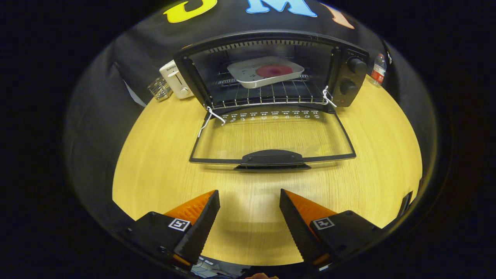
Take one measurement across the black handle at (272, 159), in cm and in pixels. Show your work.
True size ≈ 8.0 cm
Endpoints: (241, 160), (303, 159)
Size in the image = √((303 − 241)² + (160 − 159)²) = 62 px
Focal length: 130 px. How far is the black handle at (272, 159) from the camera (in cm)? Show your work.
Depth = focal length × true size ÷ size in the image = 130 × 8.0 ÷ 62 = 16.8 cm
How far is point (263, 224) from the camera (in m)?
0.13
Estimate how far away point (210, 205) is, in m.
0.11
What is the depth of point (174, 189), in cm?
18.7
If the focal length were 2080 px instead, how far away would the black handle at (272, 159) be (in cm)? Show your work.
Depth = focal length × true size ÷ size in the image = 2080 × 8.0 ÷ 62 = 268.4 cm
